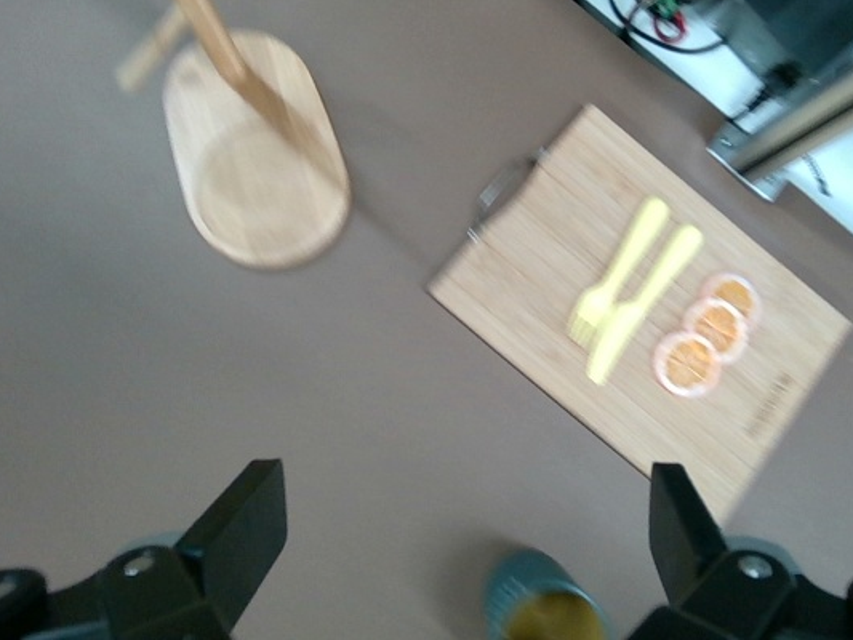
fingers to the cup seen at (x=535, y=600) how far
[metres] -> 0.327 m
